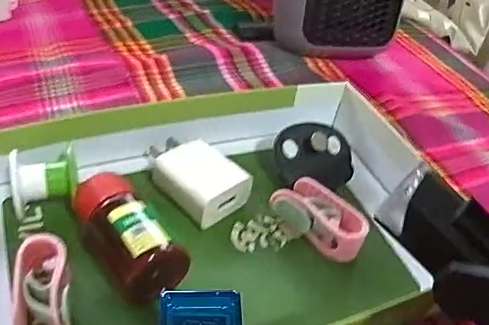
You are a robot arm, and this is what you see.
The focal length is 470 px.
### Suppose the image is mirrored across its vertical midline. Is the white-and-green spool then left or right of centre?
right

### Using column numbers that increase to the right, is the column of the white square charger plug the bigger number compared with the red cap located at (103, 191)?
yes

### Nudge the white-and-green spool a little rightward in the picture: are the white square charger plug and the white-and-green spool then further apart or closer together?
closer together

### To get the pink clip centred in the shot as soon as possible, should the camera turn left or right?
left

